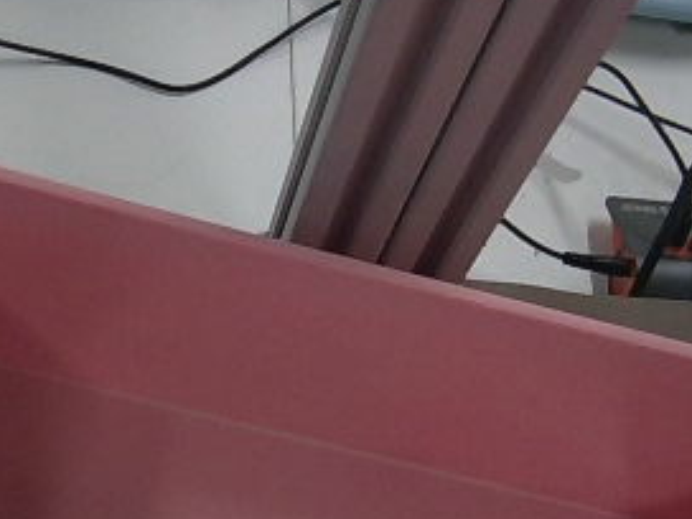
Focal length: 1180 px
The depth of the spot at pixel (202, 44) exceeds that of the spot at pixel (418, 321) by 28.9 cm.
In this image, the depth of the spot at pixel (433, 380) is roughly 35.5 cm.
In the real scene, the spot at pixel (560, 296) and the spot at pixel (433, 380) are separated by 11.2 cm, point to point.
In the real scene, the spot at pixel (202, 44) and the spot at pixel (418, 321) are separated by 33.1 cm, point to point.
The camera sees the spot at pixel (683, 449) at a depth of 36.5 cm.
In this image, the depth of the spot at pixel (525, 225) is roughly 60.6 cm.
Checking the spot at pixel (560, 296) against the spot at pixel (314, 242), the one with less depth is the spot at pixel (314, 242).
